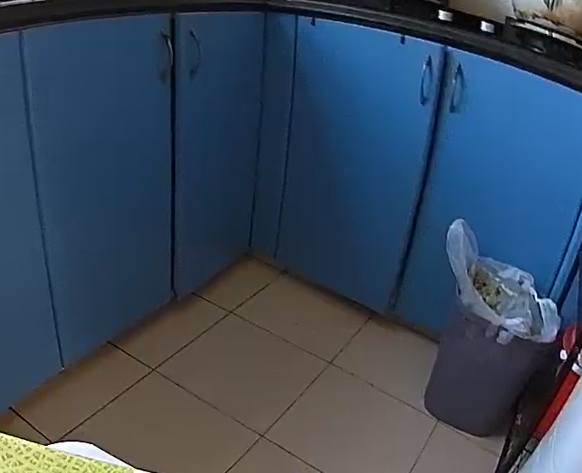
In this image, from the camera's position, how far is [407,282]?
1343 millimetres

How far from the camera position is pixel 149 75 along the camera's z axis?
973mm

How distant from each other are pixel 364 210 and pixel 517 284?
42.7cm

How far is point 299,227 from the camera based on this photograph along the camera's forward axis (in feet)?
4.77

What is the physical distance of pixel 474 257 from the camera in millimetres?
1103

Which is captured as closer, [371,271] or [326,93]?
[326,93]

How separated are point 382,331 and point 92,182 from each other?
0.84m

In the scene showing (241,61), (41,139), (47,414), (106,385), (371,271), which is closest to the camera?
(41,139)

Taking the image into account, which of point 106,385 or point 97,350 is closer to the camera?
point 106,385

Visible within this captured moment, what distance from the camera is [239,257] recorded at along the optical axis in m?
1.58

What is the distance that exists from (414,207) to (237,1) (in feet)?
2.06

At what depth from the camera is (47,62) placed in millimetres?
754

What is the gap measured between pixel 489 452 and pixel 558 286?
1.337ft

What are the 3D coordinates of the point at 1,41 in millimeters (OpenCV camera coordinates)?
(-404, -319, 664)

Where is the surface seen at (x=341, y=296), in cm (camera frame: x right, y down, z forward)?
(14.8, 16.7, 150.3)

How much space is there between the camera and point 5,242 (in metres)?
0.78

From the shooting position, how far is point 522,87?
103.3 cm

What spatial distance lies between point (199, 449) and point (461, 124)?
900 millimetres

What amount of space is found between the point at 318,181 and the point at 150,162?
1.556 ft

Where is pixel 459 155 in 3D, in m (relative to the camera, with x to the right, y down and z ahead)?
(0.394, -0.197, 1.157)

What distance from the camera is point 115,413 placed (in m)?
0.97

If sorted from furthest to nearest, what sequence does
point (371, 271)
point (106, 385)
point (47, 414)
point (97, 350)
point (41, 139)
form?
point (371, 271)
point (97, 350)
point (106, 385)
point (47, 414)
point (41, 139)

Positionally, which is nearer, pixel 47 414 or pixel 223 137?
pixel 47 414
